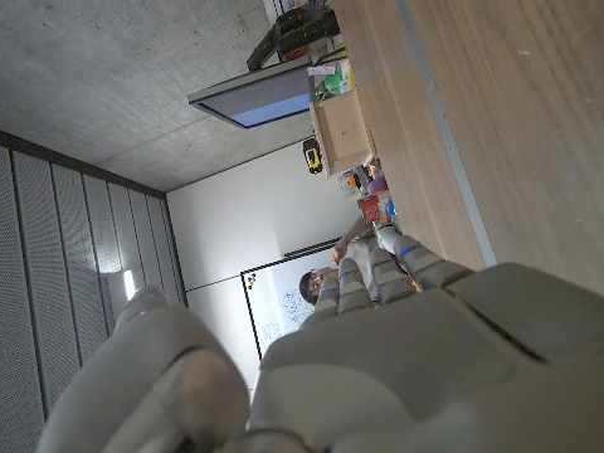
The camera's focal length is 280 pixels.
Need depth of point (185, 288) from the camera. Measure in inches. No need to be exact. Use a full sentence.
Point (185, 288) is at a depth of 92 inches.
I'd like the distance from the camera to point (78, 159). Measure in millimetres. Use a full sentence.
Point (78, 159) has a depth from the camera of 1653 millimetres.
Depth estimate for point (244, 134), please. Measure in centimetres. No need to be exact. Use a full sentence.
The z-distance from the camera to point (244, 134) is 200 centimetres.
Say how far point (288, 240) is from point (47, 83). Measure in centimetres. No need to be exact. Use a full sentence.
As the crow flies, point (288, 240) to point (47, 83) is 163 centimetres.
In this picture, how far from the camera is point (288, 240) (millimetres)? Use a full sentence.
From the lens, point (288, 240) is about 2234 millimetres away.
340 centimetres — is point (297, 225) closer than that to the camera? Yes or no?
Yes.
